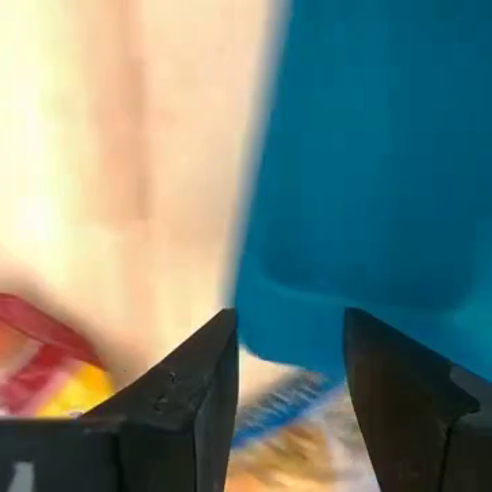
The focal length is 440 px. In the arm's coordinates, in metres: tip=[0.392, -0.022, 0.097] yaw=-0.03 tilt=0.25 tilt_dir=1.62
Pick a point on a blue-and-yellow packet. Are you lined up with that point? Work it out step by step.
Blue-and-yellow packet: pixel (278, 412)
Going straight down, the gripper lands at: (281, 263)
Gap right in the picture ≈ 0.000 m
Gap up in the picture ≈ -0.075 m
Picture right, in the arm's axes = (cos(yaw), sin(yaw)) = (cos(-0.03), sin(-0.03)) = (1.000, -0.030)
Picture up, in the arm's axes = (-sin(yaw), cos(yaw)) = (0.030, 1.000)
Move = gap right · picture right + gap up · picture up = 0.000 · (1.000, -0.030) + (-0.075) · (0.030, 1.000) = (-0.002, -0.075) m
Goal = tip + move = (0.392, -0.022) + (-0.002, -0.075) = (0.390, -0.097) m
Distance to move = √((-0.002)² + (-0.075)²) = 0.075 m
Lined up (within 0.02 m)? 0.075 ≥ 0.02, so no
